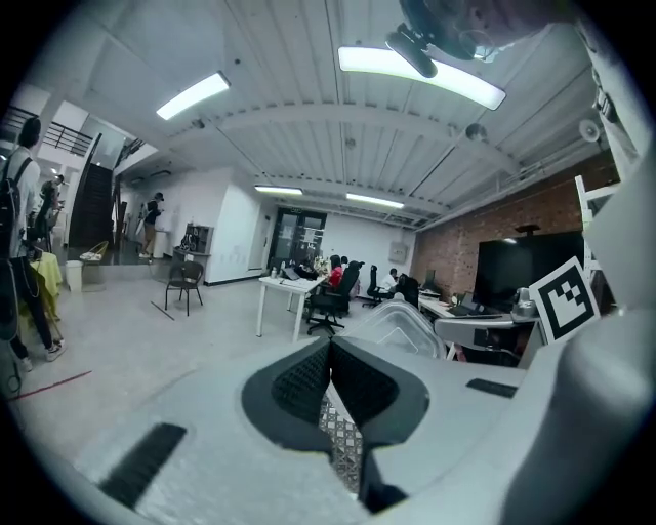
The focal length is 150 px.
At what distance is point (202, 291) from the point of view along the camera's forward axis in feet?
8.300

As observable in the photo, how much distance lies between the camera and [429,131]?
3.824 feet

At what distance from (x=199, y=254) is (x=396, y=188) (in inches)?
172.00

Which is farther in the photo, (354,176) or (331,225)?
(331,225)

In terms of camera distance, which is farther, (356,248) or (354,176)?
(356,248)

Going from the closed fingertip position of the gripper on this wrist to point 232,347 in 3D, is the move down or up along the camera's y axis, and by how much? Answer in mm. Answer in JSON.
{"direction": "down", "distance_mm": 870}

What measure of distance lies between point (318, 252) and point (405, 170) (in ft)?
10.273

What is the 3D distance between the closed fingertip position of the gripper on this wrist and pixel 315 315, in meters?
2.787

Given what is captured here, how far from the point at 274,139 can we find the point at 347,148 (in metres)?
1.205

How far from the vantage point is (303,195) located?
411.1cm

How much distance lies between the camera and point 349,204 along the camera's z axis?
13.328 ft

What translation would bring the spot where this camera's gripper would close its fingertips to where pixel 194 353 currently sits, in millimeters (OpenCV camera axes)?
(-1273, 827, 954)

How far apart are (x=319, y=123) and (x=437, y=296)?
3.478 m

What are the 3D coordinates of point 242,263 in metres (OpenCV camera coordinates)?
(-2.369, 0.056, 4.000)

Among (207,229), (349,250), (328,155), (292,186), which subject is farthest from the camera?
(349,250)

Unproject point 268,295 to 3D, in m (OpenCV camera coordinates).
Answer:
(-1.370, 0.809, 3.401)

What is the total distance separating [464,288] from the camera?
206.5 cm

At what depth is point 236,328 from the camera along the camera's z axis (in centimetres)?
174.9

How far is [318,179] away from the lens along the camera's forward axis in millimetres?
3335

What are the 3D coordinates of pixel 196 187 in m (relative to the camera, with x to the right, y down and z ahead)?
(-3.263, -1.848, 2.944)

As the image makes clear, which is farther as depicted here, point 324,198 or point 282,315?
point 324,198

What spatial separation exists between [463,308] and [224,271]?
467.9 cm

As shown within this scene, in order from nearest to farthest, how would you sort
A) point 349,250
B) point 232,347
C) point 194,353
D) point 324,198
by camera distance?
point 194,353, point 232,347, point 324,198, point 349,250

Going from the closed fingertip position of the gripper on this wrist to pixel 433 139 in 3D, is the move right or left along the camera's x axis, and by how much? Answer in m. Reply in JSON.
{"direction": "right", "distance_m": 1.335}

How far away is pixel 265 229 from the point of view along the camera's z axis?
4.870 meters

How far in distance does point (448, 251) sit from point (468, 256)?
65.3 cm

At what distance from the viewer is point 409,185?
105.80 inches
